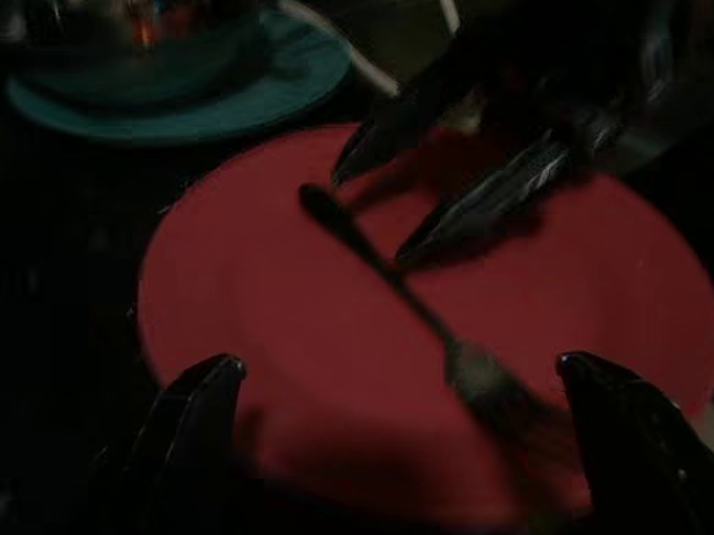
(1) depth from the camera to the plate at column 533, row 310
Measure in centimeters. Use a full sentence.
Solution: By my estimate, the plate at column 533, row 310 is 22.7 centimeters from the camera.
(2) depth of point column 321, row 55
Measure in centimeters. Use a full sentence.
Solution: By my estimate, point column 321, row 55 is 40.4 centimeters from the camera.
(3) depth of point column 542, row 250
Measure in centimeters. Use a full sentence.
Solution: By my estimate, point column 542, row 250 is 25.1 centimeters from the camera.
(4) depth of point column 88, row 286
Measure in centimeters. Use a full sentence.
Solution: By my estimate, point column 88, row 286 is 24.0 centimeters from the camera.
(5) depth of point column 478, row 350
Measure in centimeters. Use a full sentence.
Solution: By my estimate, point column 478, row 350 is 20.9 centimeters from the camera.
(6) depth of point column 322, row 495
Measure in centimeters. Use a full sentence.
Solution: By my estimate, point column 322, row 495 is 15.2 centimeters from the camera.
